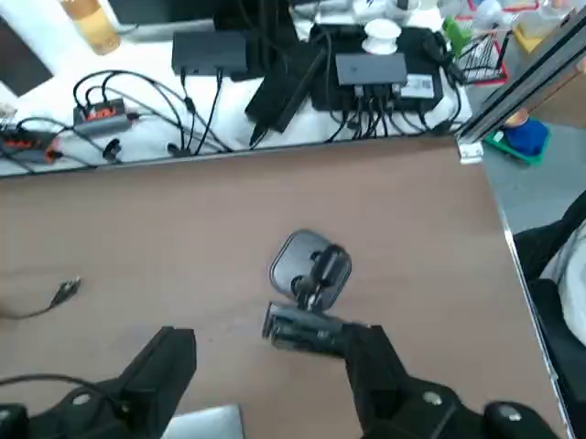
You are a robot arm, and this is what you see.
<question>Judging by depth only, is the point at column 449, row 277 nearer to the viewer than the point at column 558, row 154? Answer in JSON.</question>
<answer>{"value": true}</answer>
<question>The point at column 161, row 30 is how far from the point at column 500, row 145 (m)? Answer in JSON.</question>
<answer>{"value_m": 1.524}</answer>
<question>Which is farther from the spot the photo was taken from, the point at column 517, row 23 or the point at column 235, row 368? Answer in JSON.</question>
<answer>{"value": "point at column 517, row 23"}</answer>
